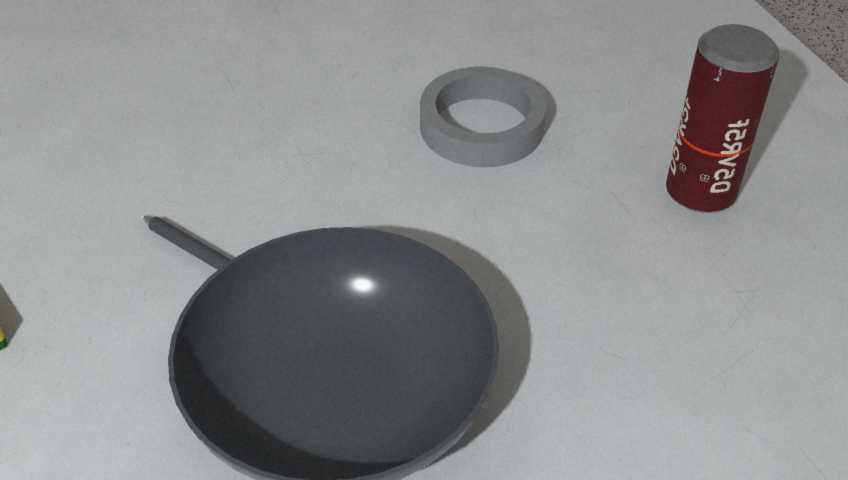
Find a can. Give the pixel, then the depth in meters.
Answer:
(721, 116), 0.677 meters

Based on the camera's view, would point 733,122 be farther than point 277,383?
Yes

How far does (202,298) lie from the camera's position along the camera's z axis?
61.7cm

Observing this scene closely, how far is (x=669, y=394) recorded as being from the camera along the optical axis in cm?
62.7

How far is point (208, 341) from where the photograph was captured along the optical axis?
2.028 ft

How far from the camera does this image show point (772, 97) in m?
0.845

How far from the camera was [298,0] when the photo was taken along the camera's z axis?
952 mm

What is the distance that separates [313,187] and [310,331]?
14.8 cm

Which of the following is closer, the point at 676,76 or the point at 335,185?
the point at 335,185

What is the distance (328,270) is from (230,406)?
0.113m

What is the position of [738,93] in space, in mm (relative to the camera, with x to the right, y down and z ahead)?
(208, -97, 662)

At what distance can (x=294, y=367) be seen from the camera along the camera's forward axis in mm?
636

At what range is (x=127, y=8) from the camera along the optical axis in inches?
37.06

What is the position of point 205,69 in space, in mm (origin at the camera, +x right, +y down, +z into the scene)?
(-190, -148, 872)

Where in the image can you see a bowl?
(333, 357)

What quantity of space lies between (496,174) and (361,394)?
0.232 meters

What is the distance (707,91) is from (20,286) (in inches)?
19.15

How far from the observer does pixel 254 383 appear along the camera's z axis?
62.5cm

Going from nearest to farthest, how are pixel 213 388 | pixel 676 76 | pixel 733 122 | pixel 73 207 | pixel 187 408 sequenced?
pixel 187 408
pixel 213 388
pixel 733 122
pixel 73 207
pixel 676 76
